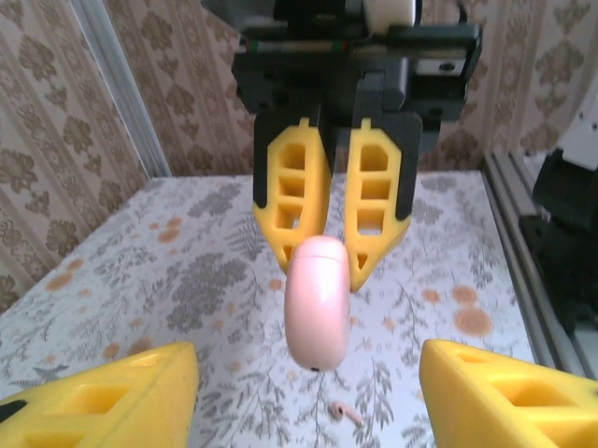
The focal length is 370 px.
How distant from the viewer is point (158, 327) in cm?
47.1

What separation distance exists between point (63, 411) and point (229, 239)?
1.789 ft

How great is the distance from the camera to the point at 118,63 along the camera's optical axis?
0.741 metres

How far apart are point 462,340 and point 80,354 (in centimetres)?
45.7

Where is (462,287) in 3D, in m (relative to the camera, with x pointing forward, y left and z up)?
(0.447, -0.197, -0.077)

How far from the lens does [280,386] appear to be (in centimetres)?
37.7

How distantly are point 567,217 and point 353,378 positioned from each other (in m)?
0.283

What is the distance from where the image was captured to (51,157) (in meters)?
0.634

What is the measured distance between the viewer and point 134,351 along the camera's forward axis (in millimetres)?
445

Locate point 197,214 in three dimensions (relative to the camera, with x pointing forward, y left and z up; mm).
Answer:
(689, 198, 20)

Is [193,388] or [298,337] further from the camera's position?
[298,337]

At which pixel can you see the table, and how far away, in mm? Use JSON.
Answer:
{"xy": [140, 280], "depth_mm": 554}

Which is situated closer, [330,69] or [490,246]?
[330,69]

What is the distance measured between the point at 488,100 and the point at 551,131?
131 mm

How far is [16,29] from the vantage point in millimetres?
577

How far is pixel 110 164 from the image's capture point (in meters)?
0.765

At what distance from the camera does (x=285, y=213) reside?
0.152m
